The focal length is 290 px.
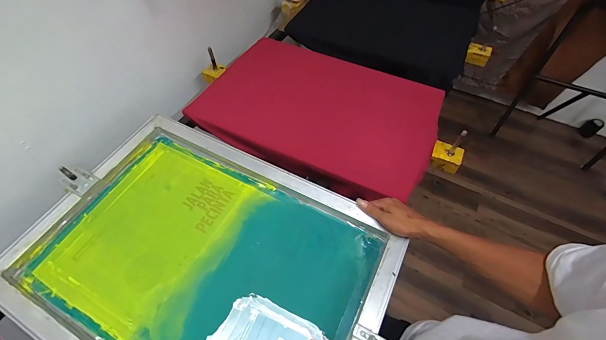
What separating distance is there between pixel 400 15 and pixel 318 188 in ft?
3.133

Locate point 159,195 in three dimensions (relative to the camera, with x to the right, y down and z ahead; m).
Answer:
(-0.314, 0.055, 0.631)

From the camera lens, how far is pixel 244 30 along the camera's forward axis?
1.247 m

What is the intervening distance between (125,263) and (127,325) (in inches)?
4.41

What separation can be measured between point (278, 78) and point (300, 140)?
212 millimetres

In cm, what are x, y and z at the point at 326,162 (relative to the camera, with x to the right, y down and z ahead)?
(5.6, -1.8, 67.1)

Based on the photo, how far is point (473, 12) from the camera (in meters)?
1.012

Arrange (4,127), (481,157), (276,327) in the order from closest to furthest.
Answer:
1. (276,327)
2. (4,127)
3. (481,157)

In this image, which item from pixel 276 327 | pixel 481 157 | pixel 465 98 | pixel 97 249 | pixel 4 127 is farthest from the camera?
pixel 465 98

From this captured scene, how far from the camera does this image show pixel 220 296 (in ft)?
1.684

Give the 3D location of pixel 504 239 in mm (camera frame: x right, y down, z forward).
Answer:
(1047, 361, 1492)

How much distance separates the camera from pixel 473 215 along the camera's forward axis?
1.560 metres

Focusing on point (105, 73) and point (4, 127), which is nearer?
point (4, 127)

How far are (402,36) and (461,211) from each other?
978 millimetres

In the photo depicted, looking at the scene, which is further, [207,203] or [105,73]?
[105,73]

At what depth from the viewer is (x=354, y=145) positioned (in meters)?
0.692

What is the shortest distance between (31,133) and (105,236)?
46.2 centimetres

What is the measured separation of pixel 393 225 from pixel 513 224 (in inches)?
54.85

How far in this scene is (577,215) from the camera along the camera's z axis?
1577 millimetres

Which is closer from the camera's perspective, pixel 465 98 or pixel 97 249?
pixel 97 249

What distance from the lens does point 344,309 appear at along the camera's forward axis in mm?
508

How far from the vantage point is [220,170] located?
2.174 ft

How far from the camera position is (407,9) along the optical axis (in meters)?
1.138
